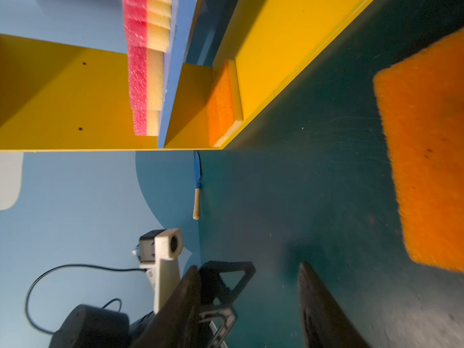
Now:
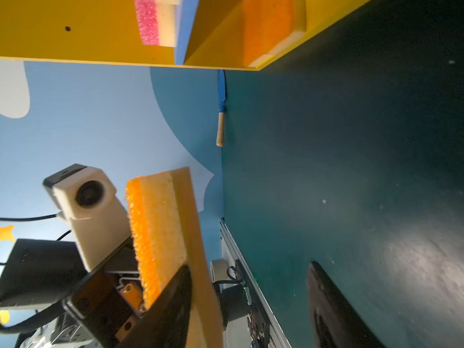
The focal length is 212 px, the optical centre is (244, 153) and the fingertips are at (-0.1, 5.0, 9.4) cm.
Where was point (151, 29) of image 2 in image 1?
[142, 125]
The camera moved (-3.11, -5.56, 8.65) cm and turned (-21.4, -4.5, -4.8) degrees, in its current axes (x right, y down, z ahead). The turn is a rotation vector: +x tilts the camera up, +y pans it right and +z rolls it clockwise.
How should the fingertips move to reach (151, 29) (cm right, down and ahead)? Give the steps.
In image 1: (142, 125)
Lens distortion: small
With the camera's turn undone = (142, 125) rotated by (21.4, 4.5, 4.8) degrees = (156, 29)
Disparity in x = 156 − 151 = 5 px, too small to triangulate
Estimated depth ≈ 23.7 cm
Right of the camera ≈ -10.4 cm
Down from the camera ≈ -13.0 cm
Offset = (right, down, depth) − fingertips = (-10.4, -13.0, 23.7) − (-0.1, 5.0, 9.4) = (-10.3, -18.0, 14.3) cm
Between the fingers? no
